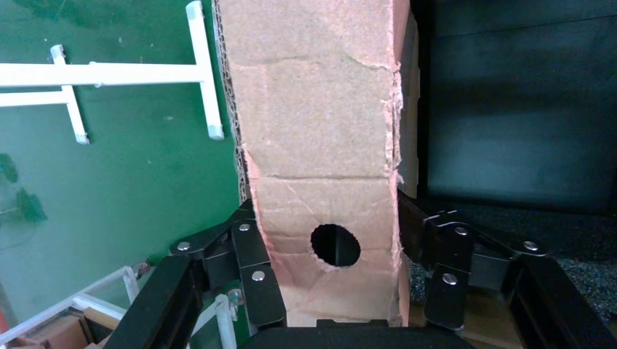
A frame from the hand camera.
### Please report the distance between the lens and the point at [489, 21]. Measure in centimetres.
26.2 cm.

